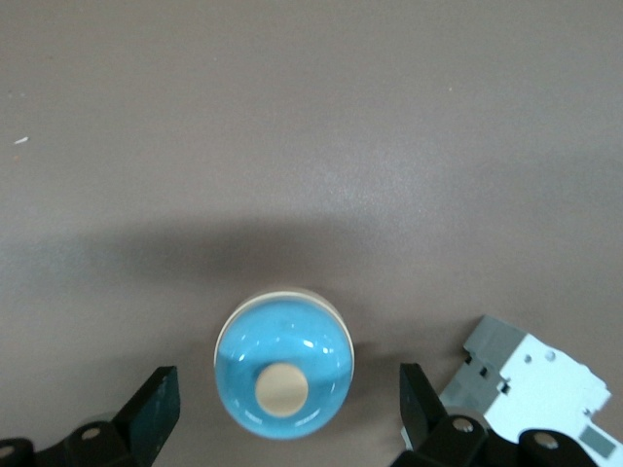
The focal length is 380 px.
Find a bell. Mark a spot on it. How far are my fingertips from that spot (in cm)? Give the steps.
Where the fingertips would meet: at (288, 372), depth ≈ 16.4 cm
Bell: at (283, 377), depth ≈ 14.2 cm
Ahead = object depth - fingertip depth = 14.2 - 16.4 = -2.2 cm
Right of the fingertips ≈ -0.1 cm
Down from the fingertips ≈ -0.6 cm
Straight-line distance = √(ahead² + right² + down²) = √((-2.2)² + (-0.1)² + (-0.6)²) = 2.3 cm
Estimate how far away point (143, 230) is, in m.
0.176
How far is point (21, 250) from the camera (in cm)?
17.4
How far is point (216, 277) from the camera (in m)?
0.178
